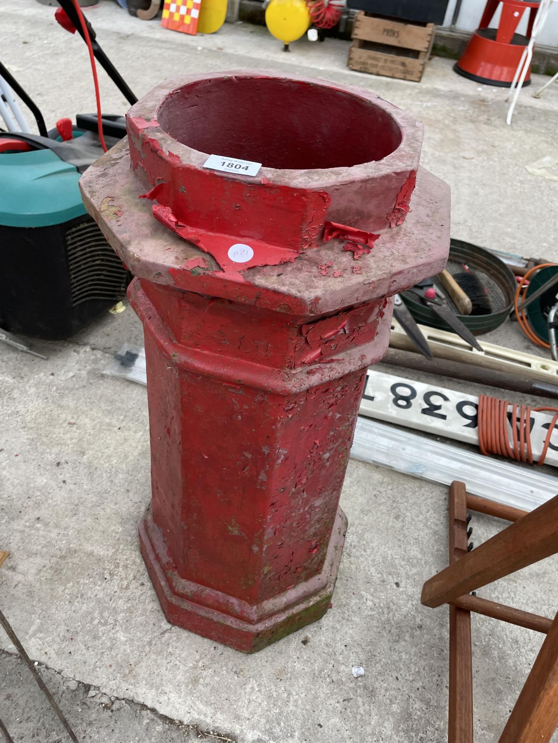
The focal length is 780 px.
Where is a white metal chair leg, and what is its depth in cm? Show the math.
Location: (520, 83)
Edges: (508, 125), (532, 39)
Span in the image = sqrt((532 - 508)^2 + (125 - 39)^2) = 89 px
Real span ≈ 40.7 cm
Distance = focal length * real span / span in the image = 780 * 40.7 / 89 = 356.7 cm
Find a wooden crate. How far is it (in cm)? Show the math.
Location: (390, 47)
Edges: (352, 43), (429, 52)
Span in the image = sqrt((429 - 352)^2 + (52 - 43)^2) = 78 px
Real span ≈ 38.8 cm
Distance = focal length * real span / span in the image = 780 * 38.8 / 78 = 388.0 cm
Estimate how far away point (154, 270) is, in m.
1.195
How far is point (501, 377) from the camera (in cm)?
213.4
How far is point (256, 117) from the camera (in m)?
1.449
